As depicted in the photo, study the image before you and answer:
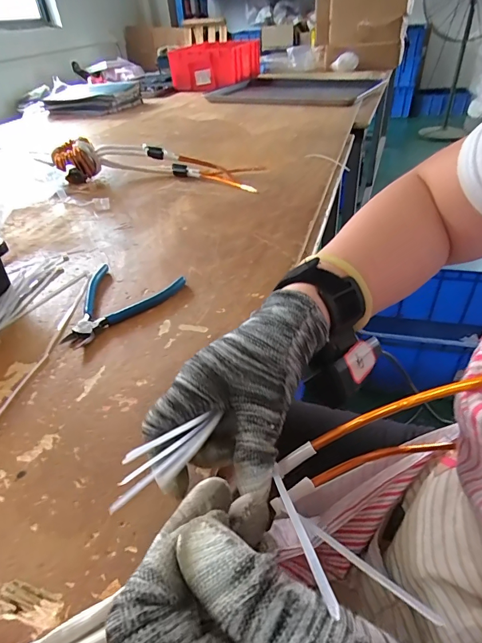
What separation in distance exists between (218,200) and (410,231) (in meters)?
0.412

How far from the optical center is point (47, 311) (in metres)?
0.435

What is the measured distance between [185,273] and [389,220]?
0.257 metres

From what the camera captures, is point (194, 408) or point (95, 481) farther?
point (95, 481)

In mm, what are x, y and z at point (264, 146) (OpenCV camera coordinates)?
(55, -412, 894)

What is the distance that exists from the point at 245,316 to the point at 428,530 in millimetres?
243

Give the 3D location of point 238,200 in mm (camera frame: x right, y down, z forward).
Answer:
(-3, -208, 650)

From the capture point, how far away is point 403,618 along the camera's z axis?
28.4 centimetres

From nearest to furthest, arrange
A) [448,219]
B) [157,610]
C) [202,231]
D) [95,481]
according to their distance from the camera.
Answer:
[157,610]
[95,481]
[448,219]
[202,231]

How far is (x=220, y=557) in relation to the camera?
0.121m

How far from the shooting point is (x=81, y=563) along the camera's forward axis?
0.231 m

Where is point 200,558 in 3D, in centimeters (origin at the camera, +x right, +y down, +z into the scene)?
(-1.3, 7.6, 12.2)

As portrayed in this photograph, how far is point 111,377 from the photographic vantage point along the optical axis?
1.154 feet

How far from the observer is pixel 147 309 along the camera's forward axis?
1.395 ft

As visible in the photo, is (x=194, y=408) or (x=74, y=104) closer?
(x=194, y=408)

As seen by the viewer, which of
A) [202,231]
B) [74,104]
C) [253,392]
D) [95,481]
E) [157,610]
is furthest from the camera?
[74,104]

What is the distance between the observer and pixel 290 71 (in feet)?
5.739

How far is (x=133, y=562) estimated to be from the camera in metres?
0.229

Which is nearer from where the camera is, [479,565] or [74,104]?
[479,565]

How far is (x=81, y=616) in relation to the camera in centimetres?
20.1

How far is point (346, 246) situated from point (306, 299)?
0.224ft

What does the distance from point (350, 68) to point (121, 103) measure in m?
1.079

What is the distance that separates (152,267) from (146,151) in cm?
33.9
